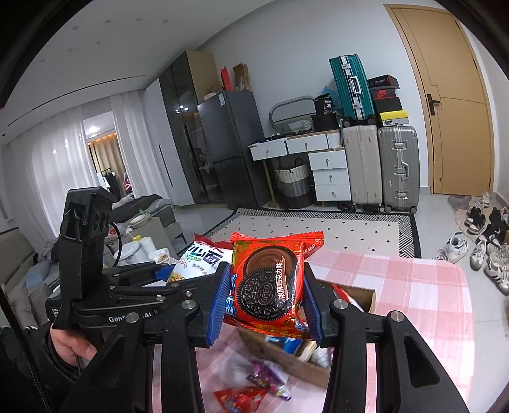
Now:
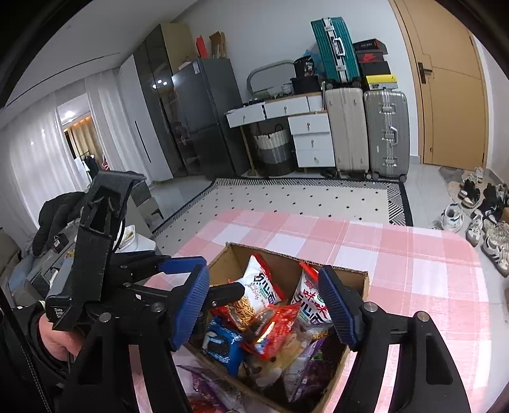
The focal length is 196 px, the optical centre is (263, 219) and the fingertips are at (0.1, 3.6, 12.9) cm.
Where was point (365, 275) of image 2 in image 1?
[372, 292]
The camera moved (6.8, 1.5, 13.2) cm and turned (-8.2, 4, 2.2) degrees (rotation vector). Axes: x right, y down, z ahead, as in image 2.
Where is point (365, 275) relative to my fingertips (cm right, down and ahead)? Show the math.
In image 1: (372, 292)
Lens distortion: too large to triangulate
Estimated depth ≈ 19.7 cm
Right of the camera ≈ 11.7 cm
Down from the camera ≈ 6.4 cm
Offset = (right, down, depth) - fingertips = (11.7, 6.4, 19.7) - (0.1, 3.6, 12.9) = (11.6, 2.8, 6.8) cm
Between the fingers? no
